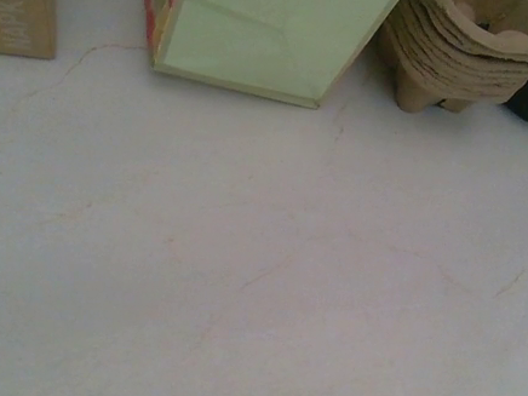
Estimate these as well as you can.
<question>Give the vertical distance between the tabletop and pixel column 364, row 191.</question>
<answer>0 centimetres</answer>
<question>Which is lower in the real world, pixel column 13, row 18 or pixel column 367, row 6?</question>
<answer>pixel column 13, row 18</answer>
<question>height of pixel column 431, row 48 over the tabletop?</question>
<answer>6 centimetres</answer>
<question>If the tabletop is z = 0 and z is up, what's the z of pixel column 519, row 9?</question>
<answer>7 centimetres</answer>
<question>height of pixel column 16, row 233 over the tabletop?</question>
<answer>0 centimetres</answer>
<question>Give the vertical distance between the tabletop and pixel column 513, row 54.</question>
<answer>8 centimetres</answer>
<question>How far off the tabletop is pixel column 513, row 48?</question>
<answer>8 centimetres</answer>
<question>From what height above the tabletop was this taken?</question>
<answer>22 centimetres</answer>
